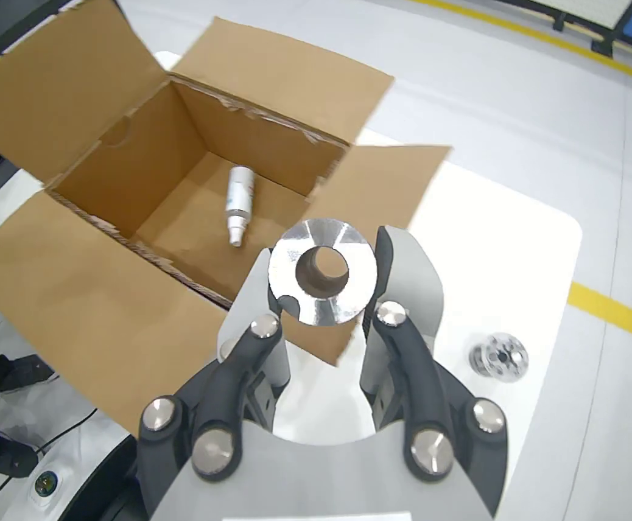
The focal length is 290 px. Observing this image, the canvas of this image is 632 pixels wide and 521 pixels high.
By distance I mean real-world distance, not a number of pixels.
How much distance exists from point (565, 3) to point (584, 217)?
4.533ft

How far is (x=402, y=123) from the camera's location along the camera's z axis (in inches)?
54.31

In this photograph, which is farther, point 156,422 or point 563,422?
point 563,422

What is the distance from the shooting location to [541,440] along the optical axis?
0.844 meters

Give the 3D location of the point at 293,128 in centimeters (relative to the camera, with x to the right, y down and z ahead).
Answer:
(-3.2, -16.4, 36.6)

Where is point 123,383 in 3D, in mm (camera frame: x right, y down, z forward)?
(-157, 101, 253)

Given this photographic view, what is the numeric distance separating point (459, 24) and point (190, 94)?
202.9cm

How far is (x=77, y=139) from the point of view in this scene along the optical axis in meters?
0.364

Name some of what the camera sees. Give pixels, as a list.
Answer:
- shiny metal ring (323, 281)

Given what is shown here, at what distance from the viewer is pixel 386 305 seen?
8.7 centimetres

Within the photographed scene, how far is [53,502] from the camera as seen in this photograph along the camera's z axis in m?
0.584

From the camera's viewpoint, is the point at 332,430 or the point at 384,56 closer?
the point at 332,430

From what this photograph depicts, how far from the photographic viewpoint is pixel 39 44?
0.306 m

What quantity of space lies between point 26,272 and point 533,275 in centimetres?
63.8

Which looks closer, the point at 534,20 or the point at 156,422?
the point at 156,422

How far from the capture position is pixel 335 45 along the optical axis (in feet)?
5.307

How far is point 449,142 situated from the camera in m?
1.326

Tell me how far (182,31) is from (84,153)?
193.4cm
